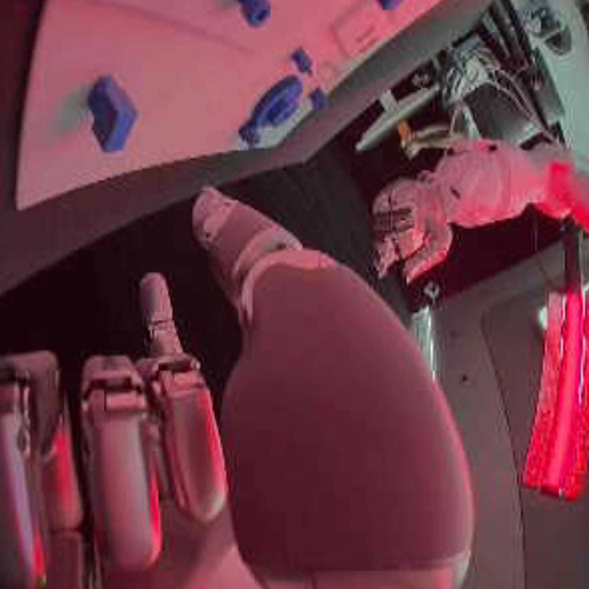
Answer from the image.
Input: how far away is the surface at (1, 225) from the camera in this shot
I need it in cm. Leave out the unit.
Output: 10.1
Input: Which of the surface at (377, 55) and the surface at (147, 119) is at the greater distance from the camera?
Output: surface at (377, 55)
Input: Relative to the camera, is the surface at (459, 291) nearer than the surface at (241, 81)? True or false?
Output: false
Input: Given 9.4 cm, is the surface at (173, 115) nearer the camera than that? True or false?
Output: false
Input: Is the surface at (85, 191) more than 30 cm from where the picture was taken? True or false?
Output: false
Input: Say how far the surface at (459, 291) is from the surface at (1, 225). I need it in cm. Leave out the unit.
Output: 299.6
